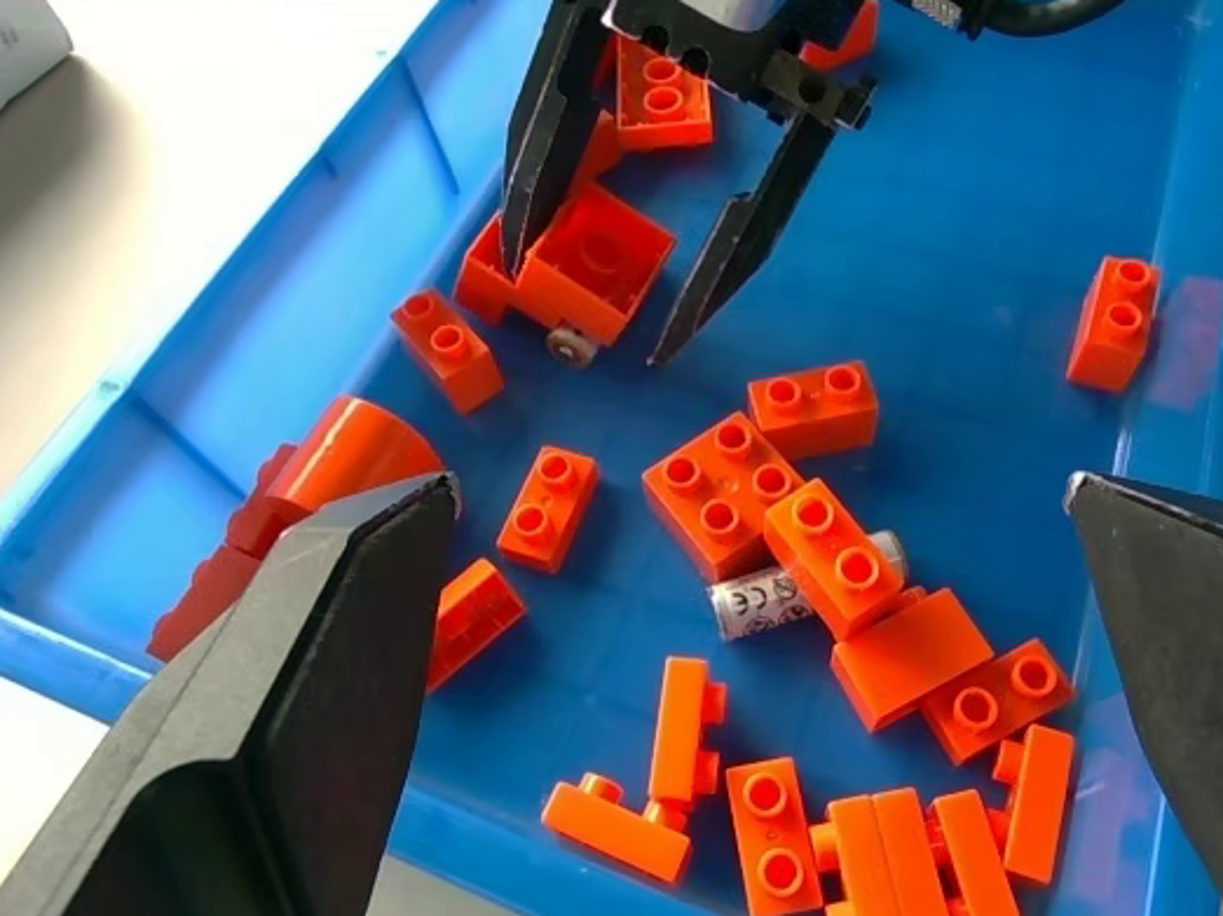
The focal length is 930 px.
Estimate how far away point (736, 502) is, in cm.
20.9
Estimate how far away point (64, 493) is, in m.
0.178
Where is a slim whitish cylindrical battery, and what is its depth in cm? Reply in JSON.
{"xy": [767, 598], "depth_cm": 20.1}
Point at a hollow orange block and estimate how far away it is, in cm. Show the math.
Position in the image: (558, 490)
Opposite edges: (524, 563), (574, 454)
Apparent size = sqrt((574 - 524)^2 + (563 - 454)^2) = 120 px
Physical size: about 2.8 cm
Distance = focal length * physical size / apparent size = 930 * 2.8 / 120 = 21.7 cm
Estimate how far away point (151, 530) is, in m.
0.195
